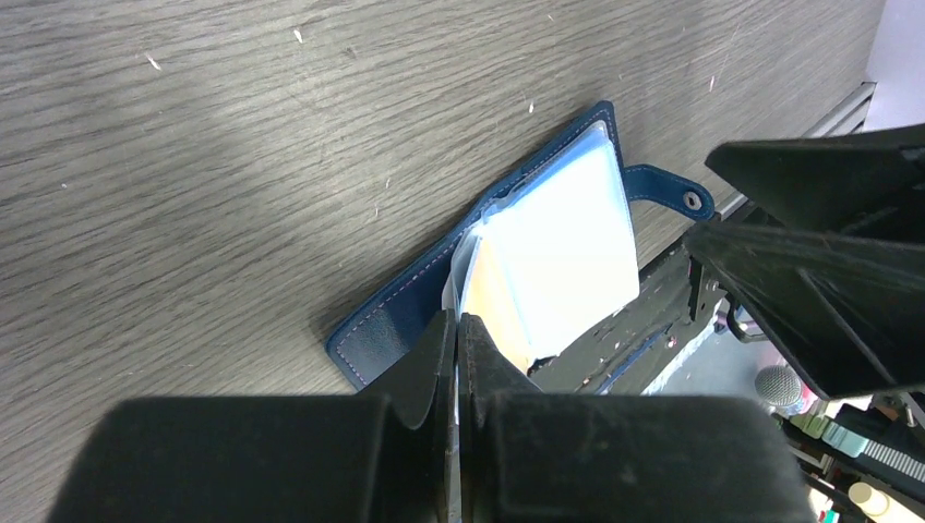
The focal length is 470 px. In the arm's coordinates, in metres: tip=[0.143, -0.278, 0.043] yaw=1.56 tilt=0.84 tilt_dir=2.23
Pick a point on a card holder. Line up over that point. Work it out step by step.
Card holder: pixel (374, 337)
Spot straight below the gripper: (400, 291)
Gap right in the picture ≈ -0.011 m
Gap up in the picture ≈ -0.015 m
Picture right, in the arm's axes = (cos(yaw), sin(yaw)) = (cos(1.56), sin(1.56)) = (0.011, 1.000)
Picture up, in the arm's axes = (-sin(yaw), cos(yaw)) = (-1.000, 0.011)
Move = gap right * picture right + gap up * picture up = -0.011 * (0.011, 1.000) + (-0.015) * (-1.000, 0.011) = (0.015, -0.011) m
New position = tip + move = (0.143, -0.278) + (0.015, -0.011) = (0.158, -0.289) m
Distance to move = sqrt(0.015^2 + (-0.011)^2) = 0.019 m
Already lined up (within 0.02 m)? 0.019 < 0.02, so yes
